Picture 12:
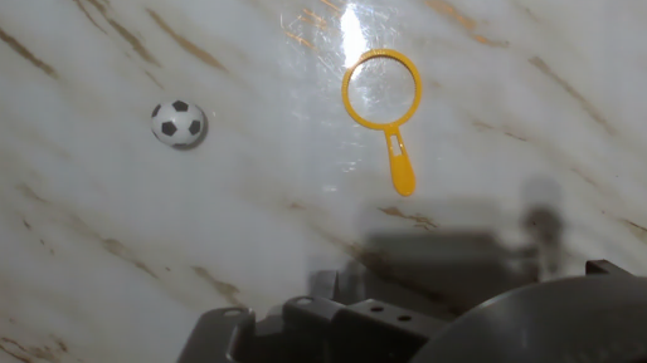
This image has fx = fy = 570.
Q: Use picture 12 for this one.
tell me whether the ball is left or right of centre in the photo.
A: left
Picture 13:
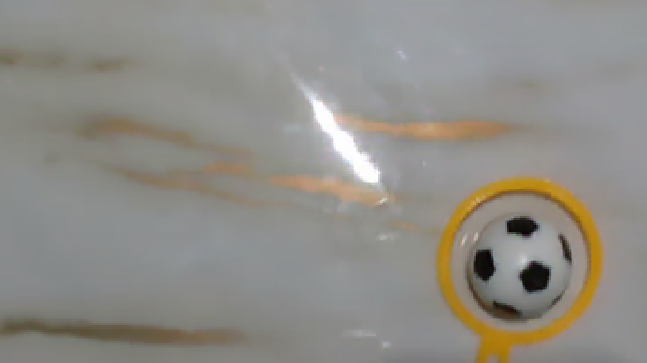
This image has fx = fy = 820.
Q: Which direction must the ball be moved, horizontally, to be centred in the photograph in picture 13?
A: left
